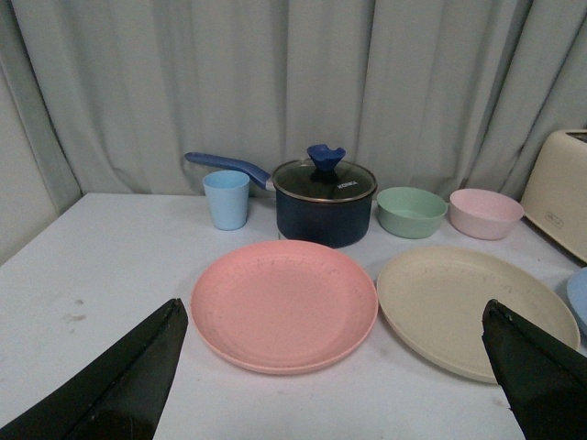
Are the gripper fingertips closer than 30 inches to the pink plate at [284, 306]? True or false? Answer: true
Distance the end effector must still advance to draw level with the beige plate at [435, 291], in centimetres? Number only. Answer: 30.3
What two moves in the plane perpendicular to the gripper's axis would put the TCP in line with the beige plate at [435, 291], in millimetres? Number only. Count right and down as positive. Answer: 183, 252
